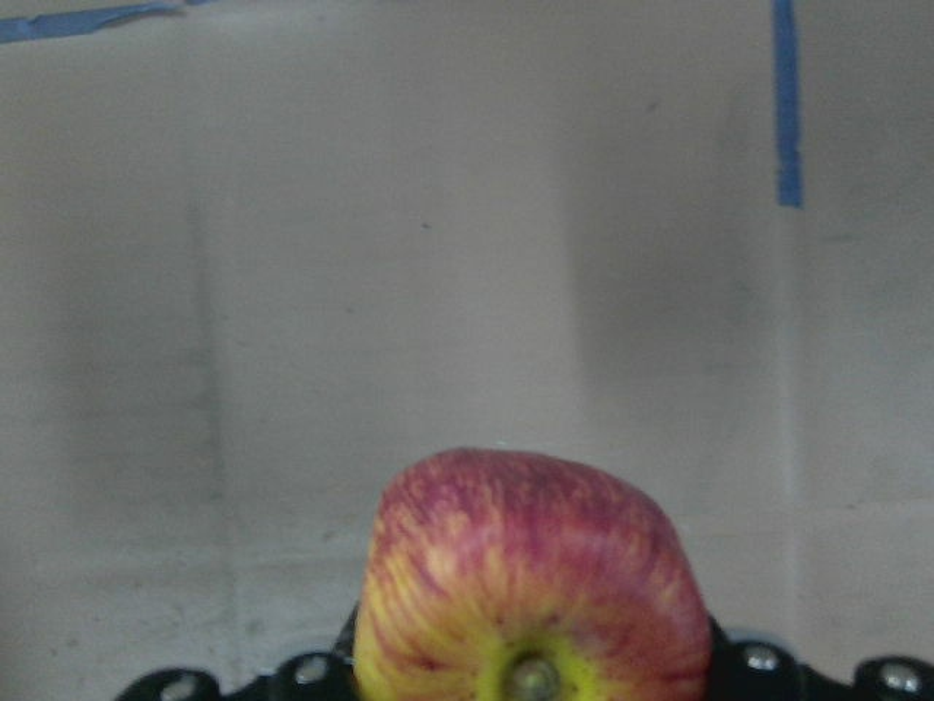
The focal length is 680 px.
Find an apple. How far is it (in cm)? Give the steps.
Location: (527, 577)
Edges: (365, 574), (691, 574)
Size in pixels = 691 − 365 = 326 px
True size ≈ 5.6 cm
Depth = focal length × true size ÷ size in pixels = 680 × 5.6 ÷ 326 = 11.7 cm
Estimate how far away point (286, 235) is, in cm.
28.6
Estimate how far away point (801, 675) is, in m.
0.107
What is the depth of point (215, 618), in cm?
30.0
